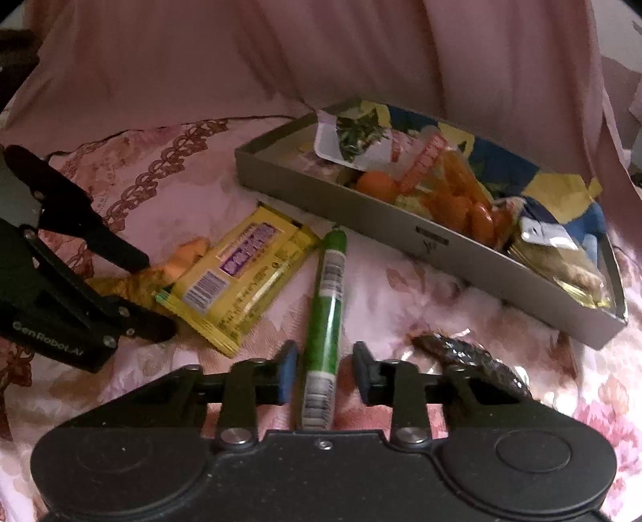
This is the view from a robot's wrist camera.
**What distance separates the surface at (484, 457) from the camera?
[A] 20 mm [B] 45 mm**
B

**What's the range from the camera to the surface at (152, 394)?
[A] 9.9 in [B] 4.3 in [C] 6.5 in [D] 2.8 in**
D

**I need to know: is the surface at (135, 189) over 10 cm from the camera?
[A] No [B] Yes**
B

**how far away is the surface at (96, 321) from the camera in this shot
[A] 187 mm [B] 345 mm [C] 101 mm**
C

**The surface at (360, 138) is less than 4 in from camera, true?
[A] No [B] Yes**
A

